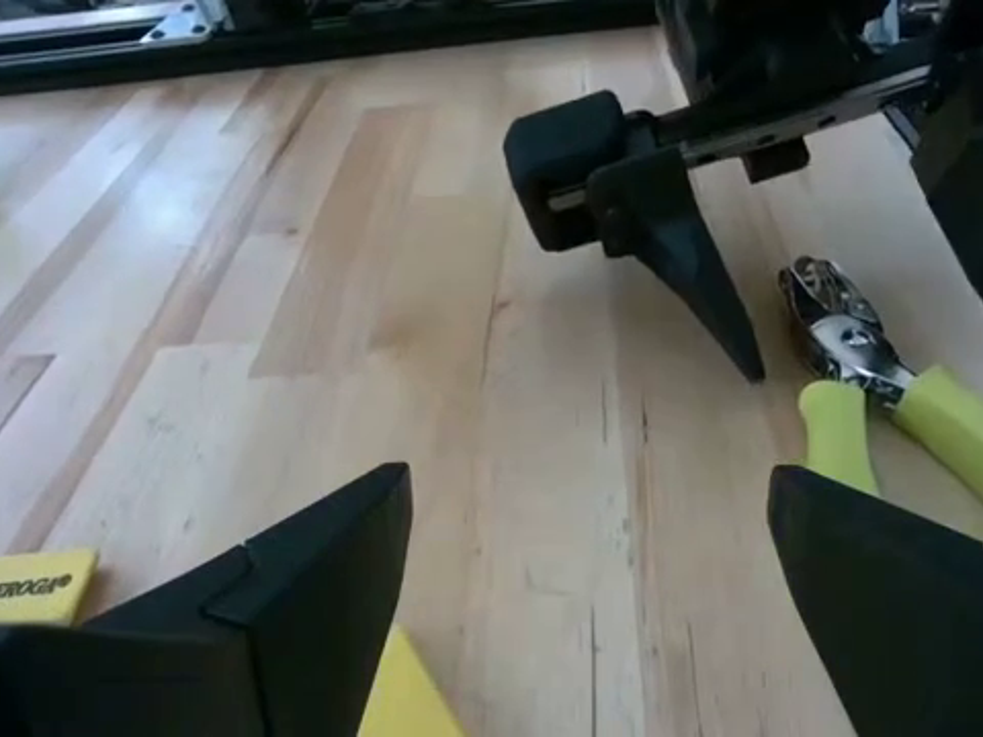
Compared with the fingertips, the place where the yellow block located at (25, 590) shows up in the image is lower.
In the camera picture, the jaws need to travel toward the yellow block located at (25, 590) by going down.
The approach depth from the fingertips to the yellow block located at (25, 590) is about 48 millimetres.
